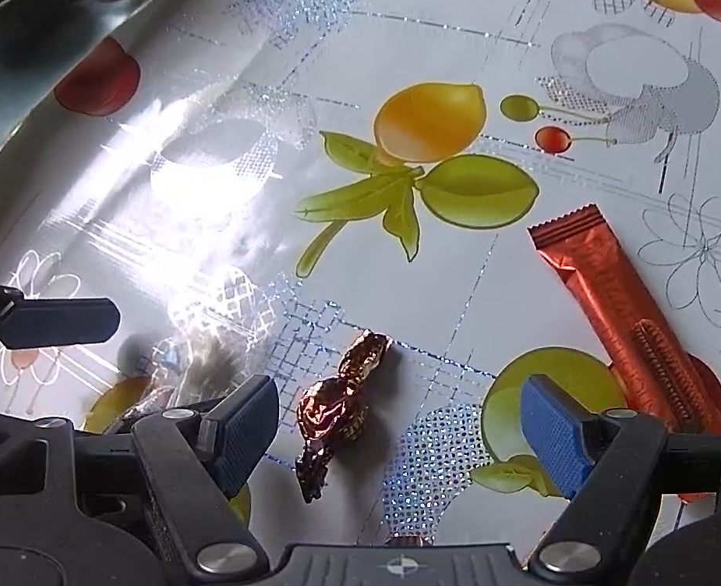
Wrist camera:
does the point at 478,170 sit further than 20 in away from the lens No.
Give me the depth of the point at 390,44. Estimated at 0.311 m.
